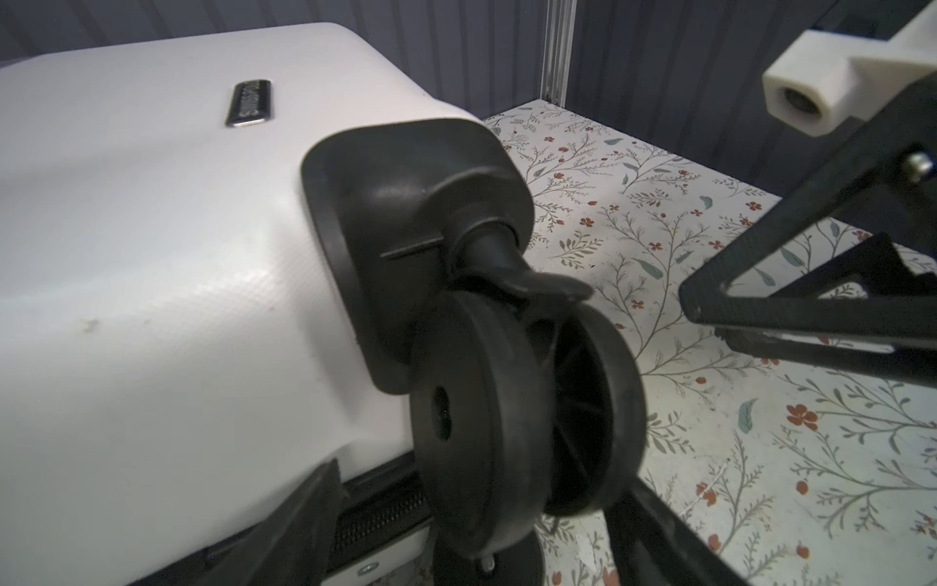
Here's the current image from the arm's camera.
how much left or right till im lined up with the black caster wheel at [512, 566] I need to move sideways to line up with the black caster wheel at [512, 566], and the move is 23 millimeters to the right.
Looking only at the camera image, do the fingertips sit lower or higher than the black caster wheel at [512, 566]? In the camera image, the fingertips appear higher than the black caster wheel at [512, 566].
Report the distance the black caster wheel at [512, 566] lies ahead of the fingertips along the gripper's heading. The remaining forward travel before the fingers are even with the black caster wheel at [512, 566] is 28 millimeters.
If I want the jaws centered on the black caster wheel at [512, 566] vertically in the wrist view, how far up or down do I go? The TCP, moving up or down in the tool frame to center on the black caster wheel at [512, 566], needs to go 100 millimeters down.
